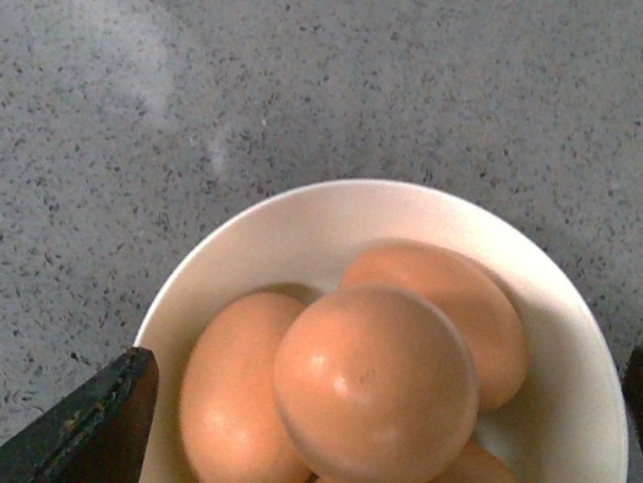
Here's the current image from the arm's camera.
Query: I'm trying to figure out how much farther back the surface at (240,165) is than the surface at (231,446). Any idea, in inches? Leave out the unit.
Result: 3.3
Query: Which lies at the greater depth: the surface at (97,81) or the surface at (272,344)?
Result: surface at (97,81)
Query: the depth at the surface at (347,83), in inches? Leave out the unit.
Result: 9.5
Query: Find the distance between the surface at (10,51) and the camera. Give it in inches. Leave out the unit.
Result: 9.9
